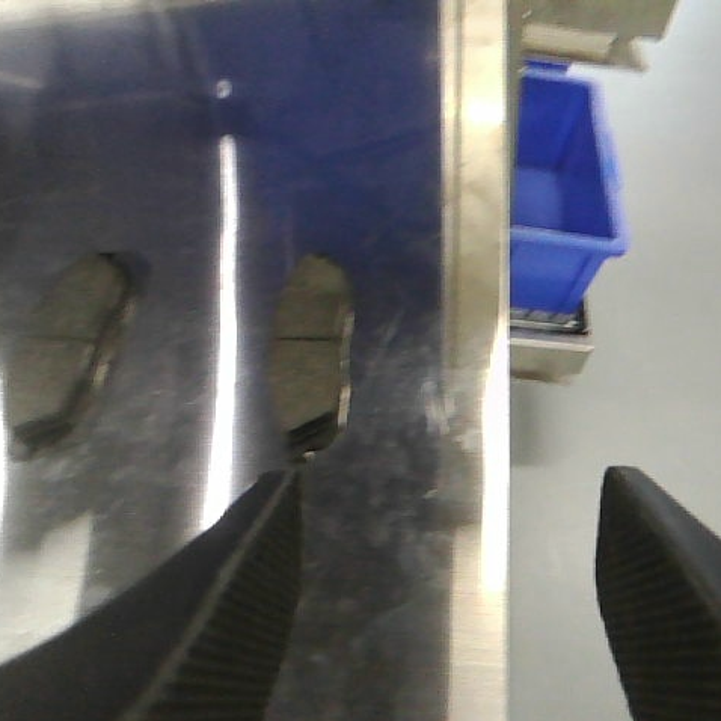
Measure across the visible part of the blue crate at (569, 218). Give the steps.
Real size ≈ 36.2 cm
Edges: (565, 313), (577, 78)
Size in pixels = √((577 - 565)² + (313 - 78)²) = 235 px
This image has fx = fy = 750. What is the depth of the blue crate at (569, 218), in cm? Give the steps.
Distance from the camera = focal length · real size / size in pixels = 750 · 36.2 / 235 = 115.5 cm
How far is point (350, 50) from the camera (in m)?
0.499
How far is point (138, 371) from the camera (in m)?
0.354
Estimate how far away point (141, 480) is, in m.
0.322
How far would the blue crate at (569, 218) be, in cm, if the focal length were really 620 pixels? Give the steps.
Distance from the camera = focal length · real size / size in pixels = 620 · 36.2 / 235 = 95.5 cm
